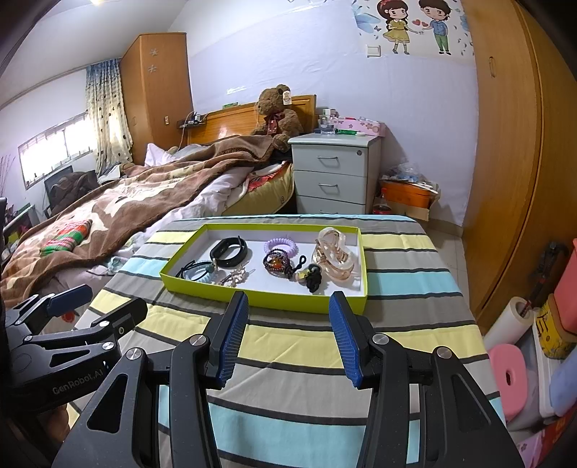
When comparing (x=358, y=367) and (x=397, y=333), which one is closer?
(x=358, y=367)

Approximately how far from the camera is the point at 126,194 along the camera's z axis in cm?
103.2

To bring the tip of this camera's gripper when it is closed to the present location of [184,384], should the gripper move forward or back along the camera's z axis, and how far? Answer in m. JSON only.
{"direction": "back", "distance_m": 0.076}

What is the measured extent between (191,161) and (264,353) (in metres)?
1.375

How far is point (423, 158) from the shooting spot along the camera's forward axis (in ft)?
3.636

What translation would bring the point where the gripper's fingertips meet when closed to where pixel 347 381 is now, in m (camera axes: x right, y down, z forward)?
(0.056, 0.095, 0.044)

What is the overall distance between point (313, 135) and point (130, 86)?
2237 mm

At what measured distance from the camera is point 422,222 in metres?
1.068

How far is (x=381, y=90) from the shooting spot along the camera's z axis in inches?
40.95

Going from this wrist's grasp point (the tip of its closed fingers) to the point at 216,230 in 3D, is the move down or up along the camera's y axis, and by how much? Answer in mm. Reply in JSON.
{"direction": "up", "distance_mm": 57}

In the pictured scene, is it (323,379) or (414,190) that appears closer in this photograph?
(323,379)

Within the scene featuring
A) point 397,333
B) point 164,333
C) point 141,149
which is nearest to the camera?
point 397,333

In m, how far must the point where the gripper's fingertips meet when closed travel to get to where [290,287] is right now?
0.160

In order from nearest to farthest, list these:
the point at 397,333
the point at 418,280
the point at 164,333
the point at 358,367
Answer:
the point at 358,367 < the point at 397,333 < the point at 164,333 < the point at 418,280

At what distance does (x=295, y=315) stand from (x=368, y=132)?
3.817 ft

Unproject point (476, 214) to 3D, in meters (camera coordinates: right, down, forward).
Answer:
(0.999, -0.145, 0.849)

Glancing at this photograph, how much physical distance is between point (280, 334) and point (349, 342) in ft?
0.540

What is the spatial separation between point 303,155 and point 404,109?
0.724m

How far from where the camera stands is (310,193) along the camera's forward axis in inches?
44.86

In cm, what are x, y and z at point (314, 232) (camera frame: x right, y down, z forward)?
(4.5, -1.5, 36.3)

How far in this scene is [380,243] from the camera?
35.5 cm

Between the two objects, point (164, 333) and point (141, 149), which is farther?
point (141, 149)

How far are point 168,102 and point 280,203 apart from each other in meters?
1.781

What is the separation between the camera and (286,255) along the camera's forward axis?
322 mm

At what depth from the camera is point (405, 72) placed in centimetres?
89.6

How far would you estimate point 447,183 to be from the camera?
3.573 feet

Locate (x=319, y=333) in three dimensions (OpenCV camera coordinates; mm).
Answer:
(35, 100, 226)
